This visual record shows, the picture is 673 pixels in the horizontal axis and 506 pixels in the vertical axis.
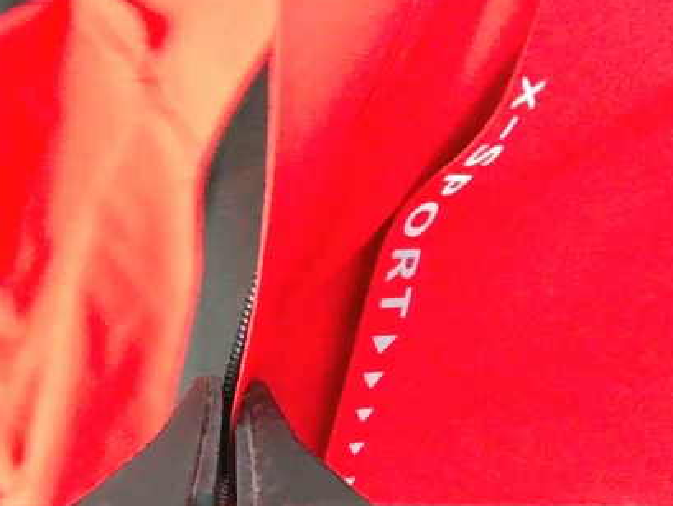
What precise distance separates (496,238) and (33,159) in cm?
25.6

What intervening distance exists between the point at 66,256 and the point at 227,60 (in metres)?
0.113

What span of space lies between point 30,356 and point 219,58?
173 millimetres

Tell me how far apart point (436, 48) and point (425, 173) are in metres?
0.030

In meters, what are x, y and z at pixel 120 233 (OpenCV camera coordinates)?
(-0.096, -0.009, 0.311)

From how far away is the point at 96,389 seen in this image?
0.308 meters

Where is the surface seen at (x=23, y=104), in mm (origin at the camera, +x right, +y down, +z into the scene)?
(-160, -76, 352)

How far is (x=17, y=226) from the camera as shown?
347mm

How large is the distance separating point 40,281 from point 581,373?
265 mm

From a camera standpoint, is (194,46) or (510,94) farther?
(194,46)

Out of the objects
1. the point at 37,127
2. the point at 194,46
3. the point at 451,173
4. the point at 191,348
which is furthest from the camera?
the point at 37,127

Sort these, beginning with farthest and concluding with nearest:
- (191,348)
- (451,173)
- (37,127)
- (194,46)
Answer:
(37,127)
(194,46)
(191,348)
(451,173)

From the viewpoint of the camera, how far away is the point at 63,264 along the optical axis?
1.115 ft

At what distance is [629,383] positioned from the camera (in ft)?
0.624

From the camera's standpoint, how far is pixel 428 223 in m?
0.188

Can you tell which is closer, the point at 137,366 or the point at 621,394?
the point at 621,394

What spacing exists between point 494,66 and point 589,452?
102 mm

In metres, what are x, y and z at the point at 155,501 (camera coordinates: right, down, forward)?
(-0.021, 0.029, 0.078)

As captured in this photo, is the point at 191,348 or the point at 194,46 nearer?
the point at 191,348

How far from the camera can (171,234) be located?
30.9 cm

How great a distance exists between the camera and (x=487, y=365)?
0.631ft

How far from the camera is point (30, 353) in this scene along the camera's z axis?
0.338m

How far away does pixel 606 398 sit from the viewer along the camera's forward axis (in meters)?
0.191
